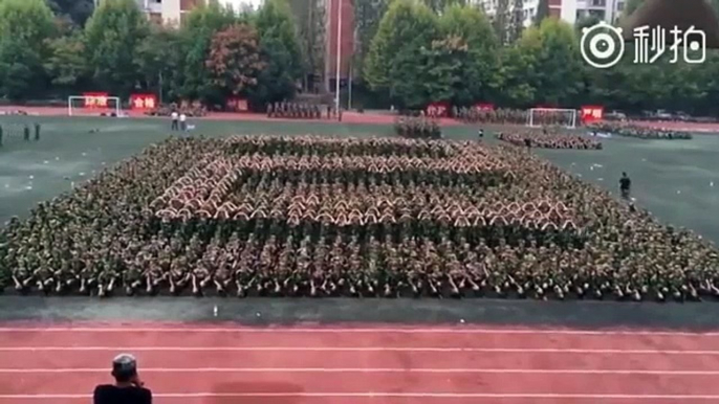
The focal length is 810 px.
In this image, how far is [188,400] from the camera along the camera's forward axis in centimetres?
777

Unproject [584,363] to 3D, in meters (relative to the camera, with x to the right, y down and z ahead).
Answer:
(2.50, 1.80, 8.98)

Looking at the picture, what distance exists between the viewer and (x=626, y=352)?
940 cm

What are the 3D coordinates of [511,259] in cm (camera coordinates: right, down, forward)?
(232, 87, 1228)

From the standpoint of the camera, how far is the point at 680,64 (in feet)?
163

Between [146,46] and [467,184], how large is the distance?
3261 cm

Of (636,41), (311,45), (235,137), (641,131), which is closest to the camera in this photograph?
(636,41)

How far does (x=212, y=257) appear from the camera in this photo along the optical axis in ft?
39.3

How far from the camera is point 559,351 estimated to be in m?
9.34

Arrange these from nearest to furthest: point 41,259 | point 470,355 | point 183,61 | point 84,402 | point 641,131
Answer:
point 84,402 < point 470,355 < point 41,259 < point 641,131 < point 183,61

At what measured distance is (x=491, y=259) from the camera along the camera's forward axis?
1231cm

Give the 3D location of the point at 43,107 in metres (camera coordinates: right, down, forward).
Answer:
(-18.47, -5.54, 47.22)

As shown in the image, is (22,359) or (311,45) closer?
(22,359)

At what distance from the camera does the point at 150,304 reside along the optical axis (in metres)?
10.8

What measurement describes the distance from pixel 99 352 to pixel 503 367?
447 centimetres

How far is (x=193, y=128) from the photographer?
35.7 metres

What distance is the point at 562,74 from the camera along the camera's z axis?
49.4m

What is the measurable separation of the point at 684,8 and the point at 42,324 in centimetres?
880

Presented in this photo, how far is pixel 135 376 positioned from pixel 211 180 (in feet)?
45.5

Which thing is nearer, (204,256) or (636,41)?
(636,41)

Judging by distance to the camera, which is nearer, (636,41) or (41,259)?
(636,41)

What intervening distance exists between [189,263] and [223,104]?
36.4 metres

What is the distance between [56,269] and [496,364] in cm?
640
